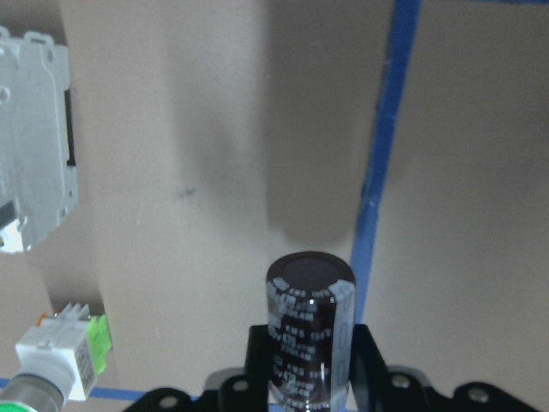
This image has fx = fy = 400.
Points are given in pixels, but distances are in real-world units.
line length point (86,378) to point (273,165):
0.149 m
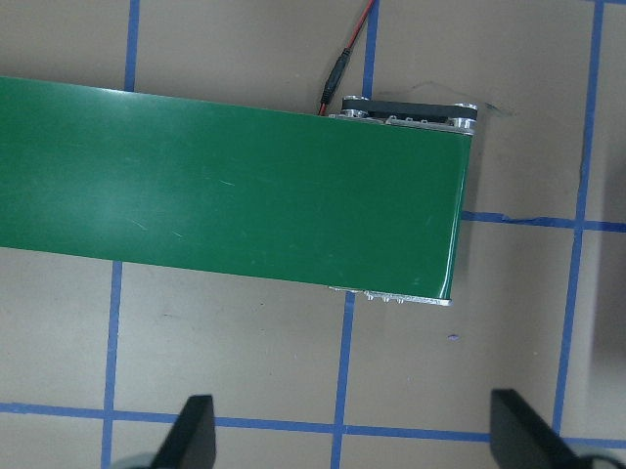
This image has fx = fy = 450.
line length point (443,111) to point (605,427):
0.394 m
